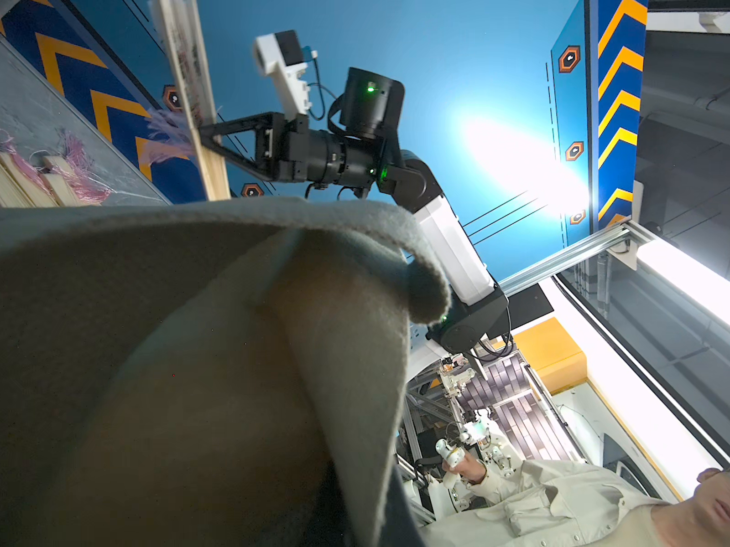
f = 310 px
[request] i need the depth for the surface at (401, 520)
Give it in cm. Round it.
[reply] 6 cm
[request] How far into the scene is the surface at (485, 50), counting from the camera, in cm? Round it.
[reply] 55 cm
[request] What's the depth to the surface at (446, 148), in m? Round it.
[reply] 0.66 m
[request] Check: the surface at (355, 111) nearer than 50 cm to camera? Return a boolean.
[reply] true
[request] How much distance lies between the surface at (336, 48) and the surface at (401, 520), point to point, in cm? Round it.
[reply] 62 cm
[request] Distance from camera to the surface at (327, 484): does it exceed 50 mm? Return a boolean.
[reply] true
